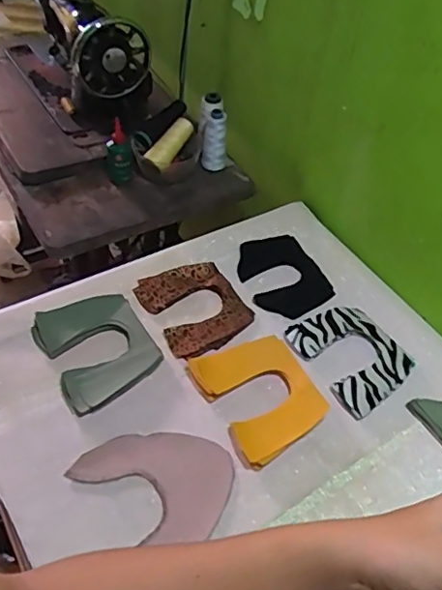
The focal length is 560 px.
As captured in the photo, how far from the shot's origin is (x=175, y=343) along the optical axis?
0.77 metres

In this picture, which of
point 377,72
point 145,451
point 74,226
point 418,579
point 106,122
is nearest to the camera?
point 418,579

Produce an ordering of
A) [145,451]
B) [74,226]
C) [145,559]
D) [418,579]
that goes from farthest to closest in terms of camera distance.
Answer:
[74,226] > [145,451] > [145,559] > [418,579]

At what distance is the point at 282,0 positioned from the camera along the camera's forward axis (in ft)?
2.92

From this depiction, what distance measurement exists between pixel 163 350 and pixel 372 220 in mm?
386

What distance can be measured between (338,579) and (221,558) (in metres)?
0.07

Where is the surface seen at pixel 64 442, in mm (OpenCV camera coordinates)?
(-182, 171, 674)

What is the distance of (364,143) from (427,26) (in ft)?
0.60

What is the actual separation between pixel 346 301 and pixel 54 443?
1.480 ft

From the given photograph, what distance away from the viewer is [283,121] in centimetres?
101.5

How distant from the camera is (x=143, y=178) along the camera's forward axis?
3.298 feet

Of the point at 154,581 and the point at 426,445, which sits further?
the point at 426,445

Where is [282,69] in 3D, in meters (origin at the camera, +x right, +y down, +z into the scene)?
(0.108, -0.394, 0.967)

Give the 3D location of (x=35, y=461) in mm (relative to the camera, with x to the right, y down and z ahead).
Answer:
(-209, 188, 655)

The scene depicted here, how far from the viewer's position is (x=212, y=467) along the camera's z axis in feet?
2.16

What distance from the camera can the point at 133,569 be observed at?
354 millimetres

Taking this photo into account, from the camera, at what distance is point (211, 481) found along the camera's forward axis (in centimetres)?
64.8

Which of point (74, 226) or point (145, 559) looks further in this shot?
point (74, 226)

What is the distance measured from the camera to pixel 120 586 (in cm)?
35.0

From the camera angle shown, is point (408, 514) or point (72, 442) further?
point (72, 442)

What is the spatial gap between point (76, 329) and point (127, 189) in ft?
1.08

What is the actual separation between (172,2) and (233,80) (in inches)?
7.65

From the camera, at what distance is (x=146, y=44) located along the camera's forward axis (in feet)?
3.22
